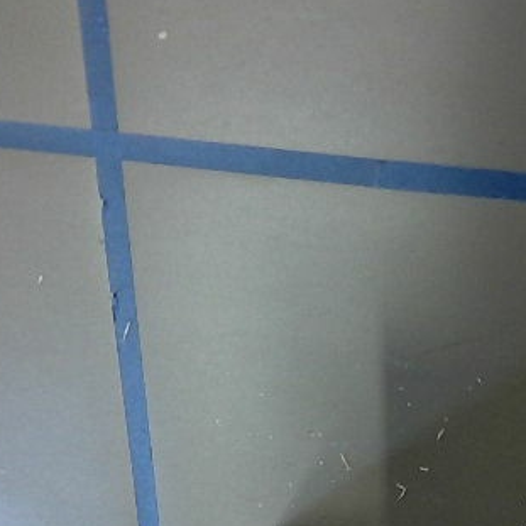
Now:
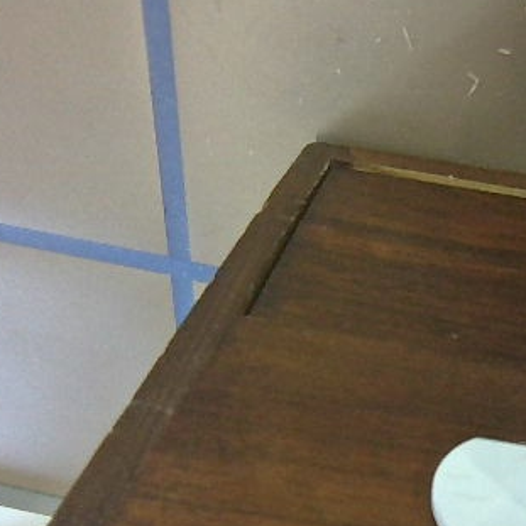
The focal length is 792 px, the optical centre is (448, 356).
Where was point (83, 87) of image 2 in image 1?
[80, 498]
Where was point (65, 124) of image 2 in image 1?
[63, 525]
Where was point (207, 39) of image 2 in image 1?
[182, 464]
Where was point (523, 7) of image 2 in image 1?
[435, 439]
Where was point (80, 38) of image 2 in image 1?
[78, 464]
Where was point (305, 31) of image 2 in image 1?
[261, 457]
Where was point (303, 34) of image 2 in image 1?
[260, 460]
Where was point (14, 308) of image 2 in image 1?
out of view
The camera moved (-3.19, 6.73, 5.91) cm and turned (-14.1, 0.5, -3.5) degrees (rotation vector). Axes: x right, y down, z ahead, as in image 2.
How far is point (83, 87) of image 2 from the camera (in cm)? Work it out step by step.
Match in image 1: (80, 498)
Lens distortion: small
Corrected for the turn = (80, 498) rotated by (14.1, -0.5, 3.5) degrees = (73, 279)
Shift in y = 279 - 87 = 192 px
Pixels from centre = 279 - 356 = -77 px
Depth = (focal length · move down - pixels from centre · move ahead) / shift = (792 · 6.73 - (-77) · 5.91) / 192 = (5330.16 - (-455.07)) / 192 = 5785.23 / 192 = 30.1 cm
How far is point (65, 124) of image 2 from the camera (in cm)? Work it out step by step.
Match in image 1: (63, 525)
Lens distortion: small
Corrected for the turn = (63, 525) rotated by (14.1, -0.5, 3.5) degrees = (58, 304)
Shift in y = 304 - 124 = 180 px
Pixels from centre = 304 - 356 = -52 px
Depth = (focal length · move down - pixels from centre · move ahead) / shift = (792 · 6.73 - (-52) · 5.91) / 180 = (5330.16 - (-307.32)) / 180 = 5637.48 / 180 = 31.3 cm
